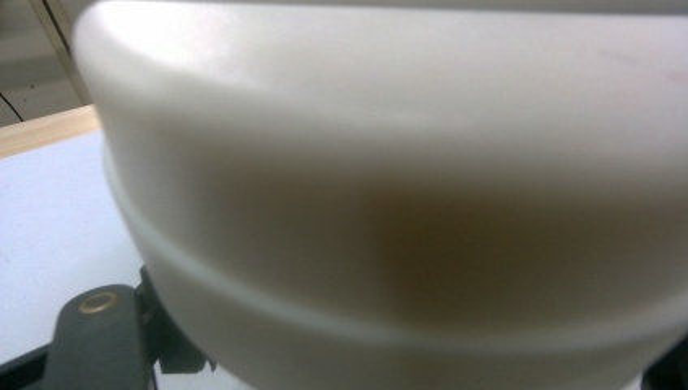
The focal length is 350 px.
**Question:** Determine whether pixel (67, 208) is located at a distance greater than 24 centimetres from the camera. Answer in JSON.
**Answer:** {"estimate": false}

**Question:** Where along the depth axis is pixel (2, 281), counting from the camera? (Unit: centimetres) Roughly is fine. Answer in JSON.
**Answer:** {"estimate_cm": 15}

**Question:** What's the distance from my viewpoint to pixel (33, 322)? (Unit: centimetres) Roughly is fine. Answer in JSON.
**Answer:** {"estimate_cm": 13}

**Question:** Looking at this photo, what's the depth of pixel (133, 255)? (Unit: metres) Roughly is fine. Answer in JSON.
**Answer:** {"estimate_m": 0.16}

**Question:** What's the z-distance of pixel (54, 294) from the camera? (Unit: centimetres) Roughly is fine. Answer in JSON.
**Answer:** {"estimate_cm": 14}

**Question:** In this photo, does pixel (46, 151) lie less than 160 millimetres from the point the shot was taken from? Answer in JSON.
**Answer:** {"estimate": false}

